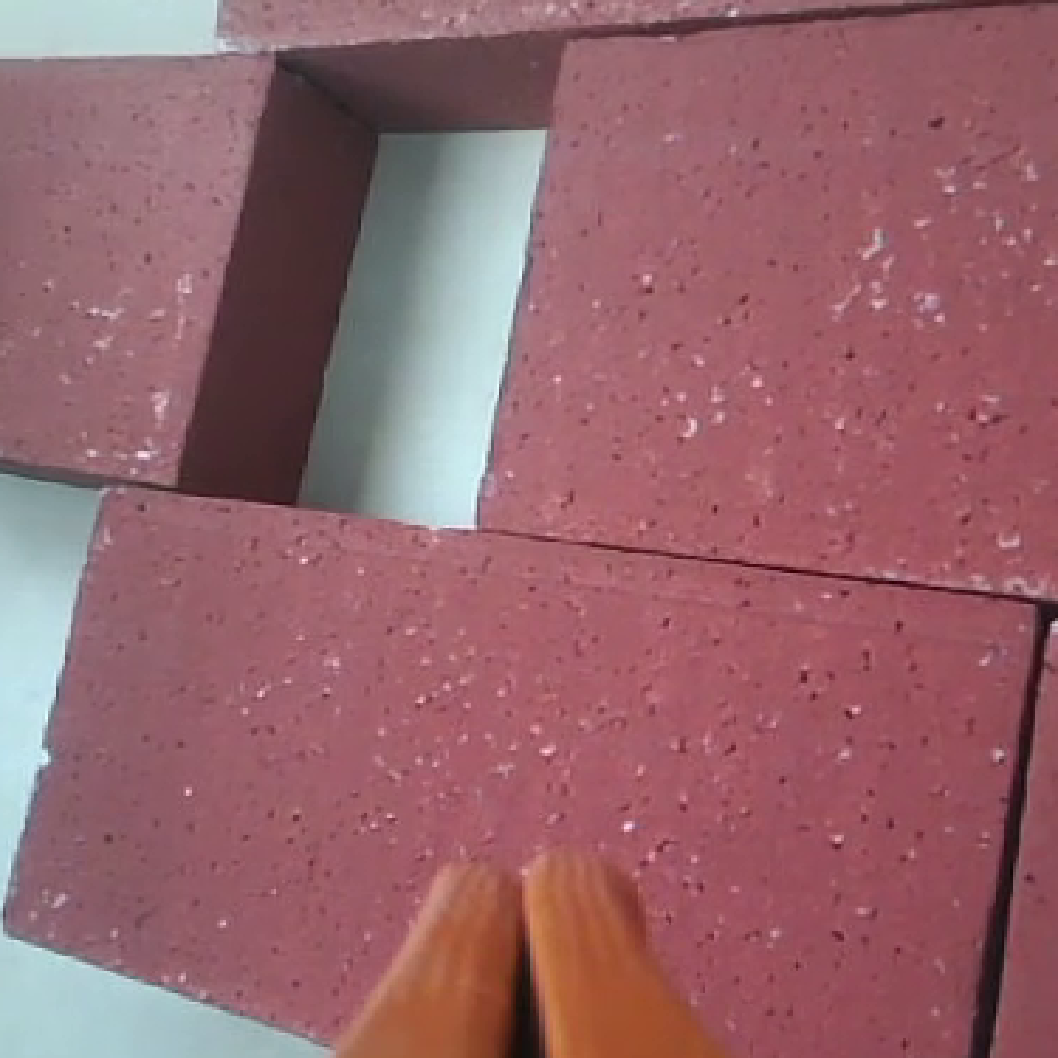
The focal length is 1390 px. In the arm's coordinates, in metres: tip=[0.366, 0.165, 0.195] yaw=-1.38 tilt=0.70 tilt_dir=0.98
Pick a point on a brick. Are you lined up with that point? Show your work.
Brick: at (1036, 300)
Going straight down, the gripper lands at: (957, 866)
Error right in the image ≈ 0.015 m
Error up in the image ≈ 0.109 m
Image right, in the arm's axes = (cos(yaw), sin(yaw)) = (cos(-1.38), sin(-1.38)) = (0.190, -0.982)
Image up, in the arm's axes = (-sin(yaw), cos(yaw)) = (0.982, 0.190)
Move = error right × image right + error up × image up = 0.015 × (0.190, -0.982) + 0.109 × (0.982, 0.190) = (0.110, 0.006) m
New position = tip + move = (0.366, 0.165) + (0.110, 0.006) = (0.476, 0.171) m
Length of the move = √(0.110² + 0.006²) = 0.110 m
Lined up (within 0.02 m)? 0.110 ≥ 0.02, so no
